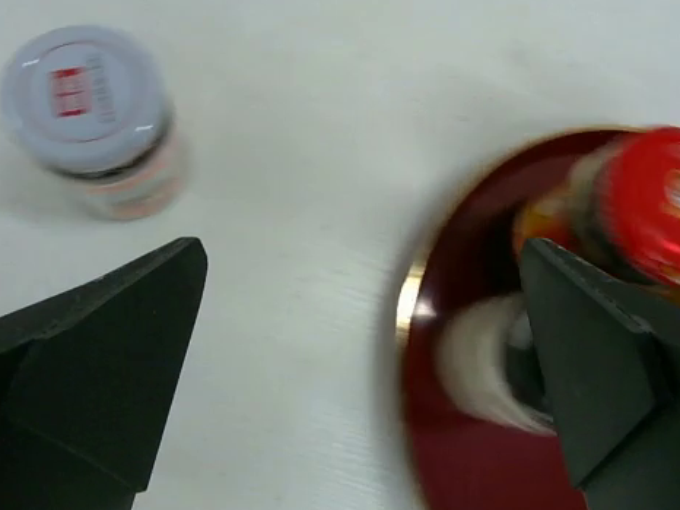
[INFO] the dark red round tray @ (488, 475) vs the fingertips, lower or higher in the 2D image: lower
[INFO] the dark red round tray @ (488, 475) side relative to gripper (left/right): right
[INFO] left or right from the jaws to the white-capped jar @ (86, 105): left
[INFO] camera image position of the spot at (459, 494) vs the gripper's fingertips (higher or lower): lower
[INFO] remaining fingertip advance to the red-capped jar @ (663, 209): 2.0 inches
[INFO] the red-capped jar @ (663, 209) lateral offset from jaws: right by 4.5 inches
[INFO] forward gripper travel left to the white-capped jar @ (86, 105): 3.4 inches
